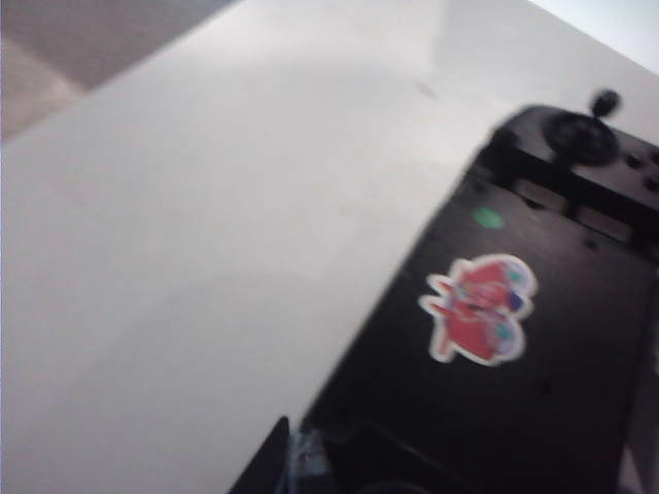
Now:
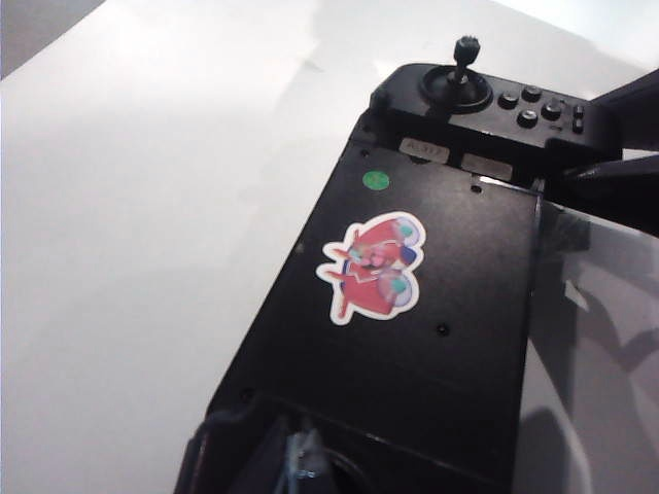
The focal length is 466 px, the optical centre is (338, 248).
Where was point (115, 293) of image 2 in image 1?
[220, 286]
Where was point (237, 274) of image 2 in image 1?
[334, 287]
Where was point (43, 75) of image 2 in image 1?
[178, 64]
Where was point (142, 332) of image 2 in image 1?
[240, 329]
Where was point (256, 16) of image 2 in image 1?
[379, 35]
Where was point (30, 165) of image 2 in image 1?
[158, 148]
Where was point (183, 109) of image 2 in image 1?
[301, 116]
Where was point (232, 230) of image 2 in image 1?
[333, 242]
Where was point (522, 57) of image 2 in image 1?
[639, 112]
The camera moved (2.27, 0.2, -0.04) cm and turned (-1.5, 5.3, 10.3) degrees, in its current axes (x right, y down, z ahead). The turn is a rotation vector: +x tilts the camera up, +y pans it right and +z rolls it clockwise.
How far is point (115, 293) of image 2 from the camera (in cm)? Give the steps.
In image 1: (220, 286)
Lens distortion: small
Without the rotation = (220, 286) rotated by (1.5, -5.3, -10.3) degrees = (181, 300)
Disparity in x = 181 - 115 = 66 px
Pixels from centre = 181 - 338 = -157 px
Depth = (focal length * move right - pixels from centre * move ahead) / disparity = (466 * 2.27 - (-157) * (-0.04)) / 66 = (1057.82 - 6.28) / 66 = 1051.54 / 66 = 15.9 cm
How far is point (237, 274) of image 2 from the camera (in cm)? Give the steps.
In image 1: (334, 287)
Lens distortion: small
Without the rotation = (334, 287) rotated by (1.5, -5.3, -10.3) degrees = (297, 279)
Disparity in x = 297 - 237 = 60 px
Pixels from centre = 297 - 338 = -41 px
Depth = (focal length * move right - pixels from centre * move ahead) / disparity = (466 * 2.27 - (-41) * (-0.04)) / 60 = (1057.82 - 1.64) / 60 = 1056.18 / 60 = 17.6 cm
